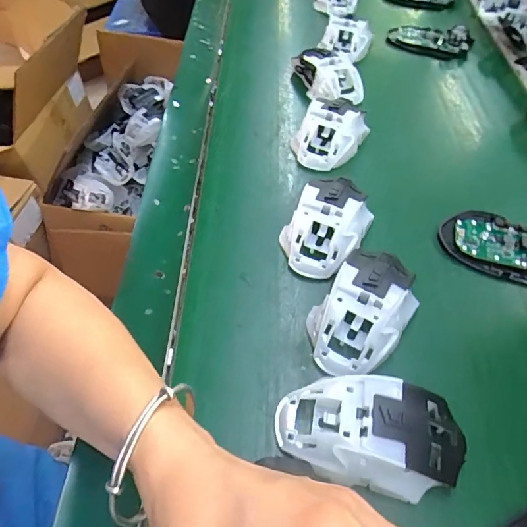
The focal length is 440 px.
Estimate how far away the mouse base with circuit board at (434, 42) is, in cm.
63.8
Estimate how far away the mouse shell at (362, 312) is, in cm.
33.5
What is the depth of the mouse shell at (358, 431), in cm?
27.7
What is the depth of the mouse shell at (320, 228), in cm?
38.8
